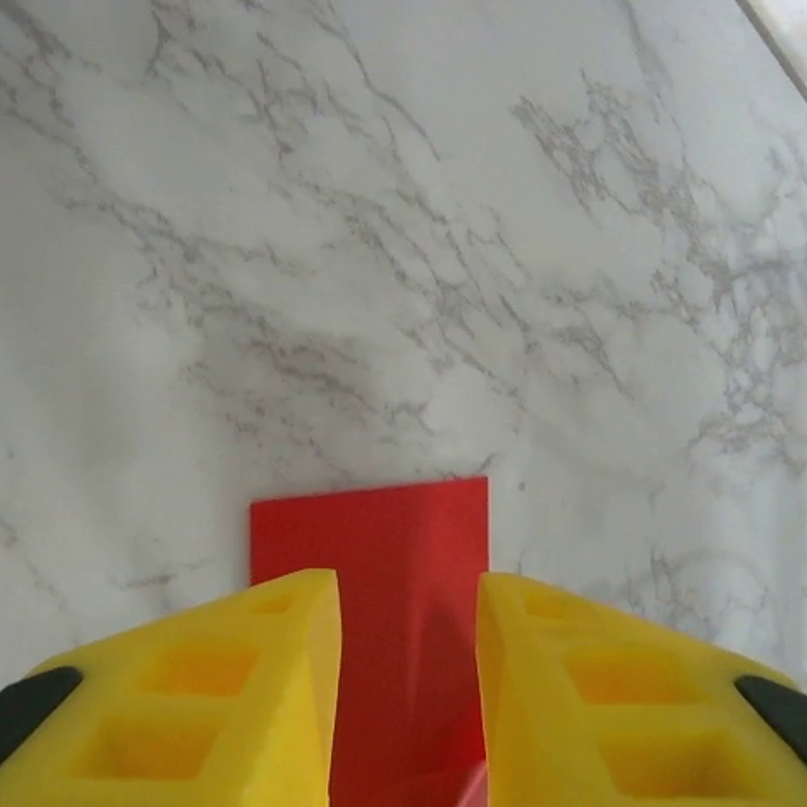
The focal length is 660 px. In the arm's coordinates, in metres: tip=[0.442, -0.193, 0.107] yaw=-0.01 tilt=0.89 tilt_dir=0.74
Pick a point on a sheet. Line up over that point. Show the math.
Sheet: at (369, 547)
Where the gripper would land: (159, 527)
Gap right in the image ≈ 0.067 m
Gap up in the image ≈ -0.012 m
Image right, in the arm's axes = (cos(yaw), sin(yaw)) = (cos(-0.01), sin(-0.01)) = (1.000, -0.010)
Image up, in the arm's axes = (-sin(yaw), cos(yaw)) = (0.010, 1.000)
Move = gap right * image right + gap up * image up = 0.067 * (1.000, -0.010) + (-0.012) * (0.010, 1.000) = (0.067, -0.013) m
Goal = tip + move = (0.442, -0.193) + (0.067, -0.013) = (0.509, -0.206) m
Length of the move = sqrt(0.067^2 + (-0.013)^2) = 0.068 m
Lined up before the move (within 0.02 m)? 0.068 >= 0.02, so no
